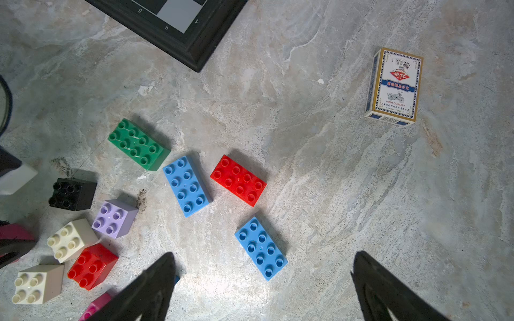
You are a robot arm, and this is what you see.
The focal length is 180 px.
Prompt: To drag the green brick @ column 127, row 137 across to the light blue brick @ column 252, row 236, does it go up or down in the image?
Response: down

Prompt: In terms of width, is the light blue brick @ column 252, row 236 smaller than 4.7 centimetres? Return a boolean.
Response: True

Prompt: Which way across the photo must the green brick @ column 127, row 137 be dragged so that it reaches the light blue brick @ column 252, row 236? Answer right or left.
Response: right

